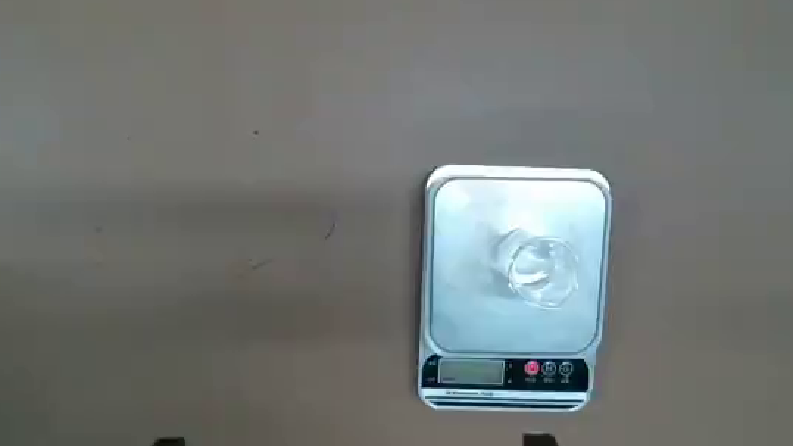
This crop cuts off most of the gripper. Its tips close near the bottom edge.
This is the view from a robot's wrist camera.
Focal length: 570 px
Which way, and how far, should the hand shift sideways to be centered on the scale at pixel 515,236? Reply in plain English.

Maybe 10.3 cm to the right.

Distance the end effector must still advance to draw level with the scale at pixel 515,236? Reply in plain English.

About 29.0 cm.

